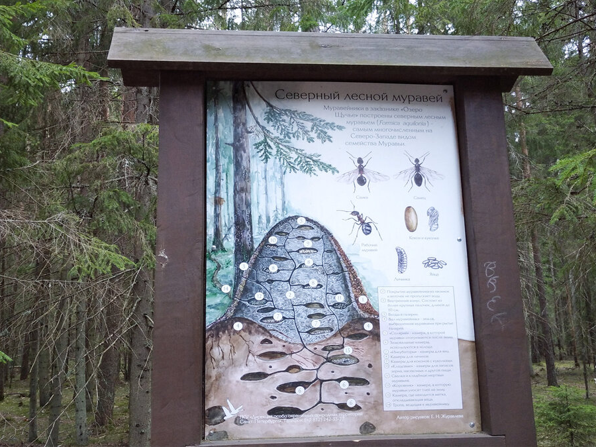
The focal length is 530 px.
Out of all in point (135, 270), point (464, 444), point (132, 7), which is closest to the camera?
point (464, 444)

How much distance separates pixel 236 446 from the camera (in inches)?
75.3

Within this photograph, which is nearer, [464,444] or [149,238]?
[464,444]

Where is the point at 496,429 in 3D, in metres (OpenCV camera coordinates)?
(0.75, 0.78, 2.05)

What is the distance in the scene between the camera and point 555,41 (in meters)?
6.99

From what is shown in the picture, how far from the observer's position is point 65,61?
8662 mm

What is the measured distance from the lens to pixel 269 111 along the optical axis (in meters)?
2.29

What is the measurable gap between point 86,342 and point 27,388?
922cm

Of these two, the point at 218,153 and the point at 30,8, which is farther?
the point at 30,8

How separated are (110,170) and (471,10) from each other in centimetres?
502

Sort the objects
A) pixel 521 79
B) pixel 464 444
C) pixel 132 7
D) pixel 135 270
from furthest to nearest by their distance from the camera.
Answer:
pixel 521 79 → pixel 132 7 → pixel 135 270 → pixel 464 444

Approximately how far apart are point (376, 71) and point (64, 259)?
5.43m

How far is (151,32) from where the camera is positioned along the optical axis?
224 centimetres

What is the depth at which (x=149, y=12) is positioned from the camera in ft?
25.5

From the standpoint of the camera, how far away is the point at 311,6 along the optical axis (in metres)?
8.27

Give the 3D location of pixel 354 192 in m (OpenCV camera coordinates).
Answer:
(0.24, -0.13, 2.25)

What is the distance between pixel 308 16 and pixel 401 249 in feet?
22.0

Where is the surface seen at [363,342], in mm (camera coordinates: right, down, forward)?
(257, 469, 2118)

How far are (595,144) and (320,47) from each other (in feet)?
31.5

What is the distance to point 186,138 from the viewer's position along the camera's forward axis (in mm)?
2149

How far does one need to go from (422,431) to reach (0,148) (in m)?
6.63

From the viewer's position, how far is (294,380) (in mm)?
2061

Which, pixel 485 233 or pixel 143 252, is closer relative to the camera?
pixel 485 233
